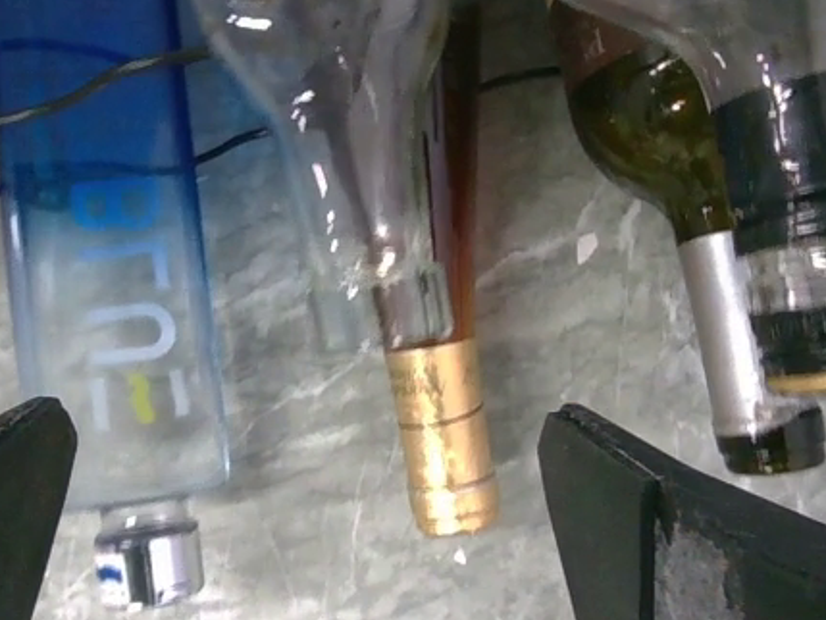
(1) If the wine bottle at pixel (642, 120) were pushed directly toward the centre of the photo, which way would it move in the image, right or left?
(A) right
(B) left
Solution: B
(2) A vertical partition drawn in the image halfway between the gold cap at pixel (443, 434) and the small silver cap at pixel (149, 559) splits the picture in two. Which part holds the small silver cap at pixel (149, 559): left or right?
(A) left
(B) right
Solution: A
(3) Asked to hand over the right-hand one of the two as seen in the picture, which would you give, the small silver cap at pixel (149, 559) or the wine bottle at pixel (642, 120)?
(A) the wine bottle
(B) the small silver cap
Solution: A
